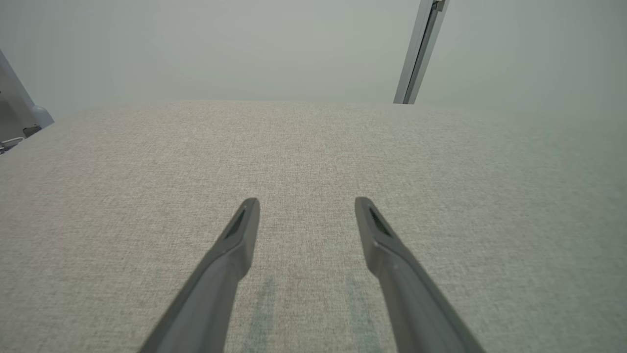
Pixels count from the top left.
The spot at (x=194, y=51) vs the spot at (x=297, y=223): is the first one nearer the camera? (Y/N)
N
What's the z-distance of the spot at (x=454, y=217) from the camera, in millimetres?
180
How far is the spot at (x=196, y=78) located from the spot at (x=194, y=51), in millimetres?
62
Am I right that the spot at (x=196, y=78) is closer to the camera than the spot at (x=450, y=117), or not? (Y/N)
N
